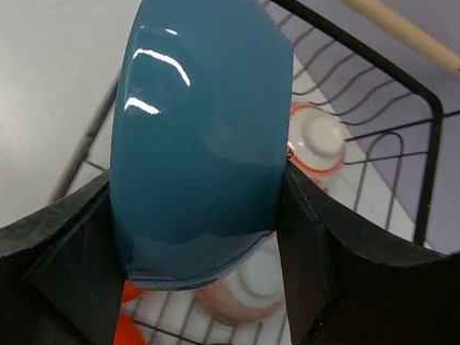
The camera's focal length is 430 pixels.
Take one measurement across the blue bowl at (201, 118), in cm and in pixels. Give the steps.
True size ≈ 4.8 cm
Opposite edges: (113, 123), (286, 138)
Size in pixels = √((286 - 113)² + (138 - 123)²) = 174 px
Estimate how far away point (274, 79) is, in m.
0.12
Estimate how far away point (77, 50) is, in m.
0.46
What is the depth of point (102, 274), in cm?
11.0
